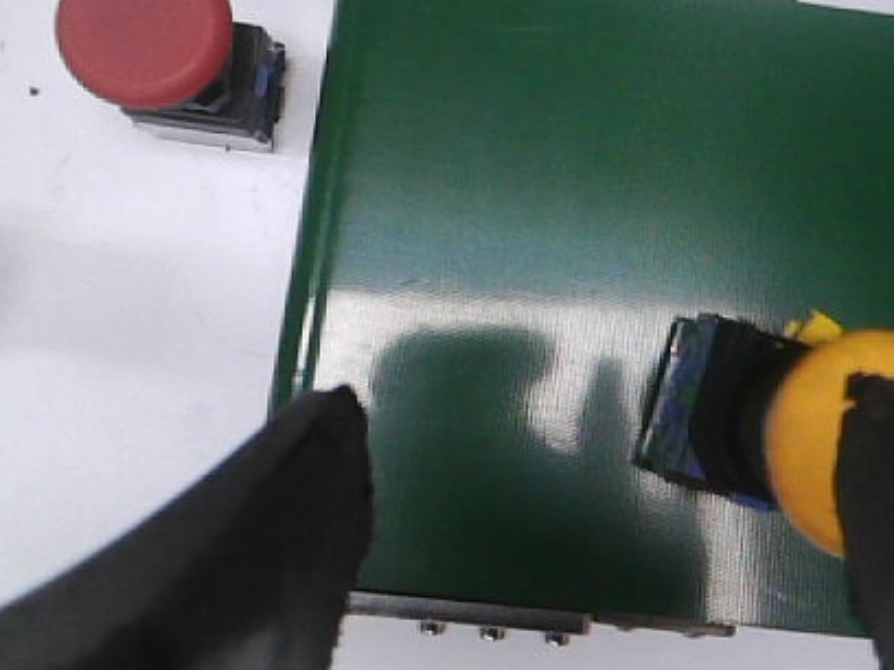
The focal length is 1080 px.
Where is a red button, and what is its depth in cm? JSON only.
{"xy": [145, 27], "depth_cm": 24.6}
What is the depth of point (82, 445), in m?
0.302
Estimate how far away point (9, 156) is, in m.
0.310
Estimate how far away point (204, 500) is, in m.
0.086
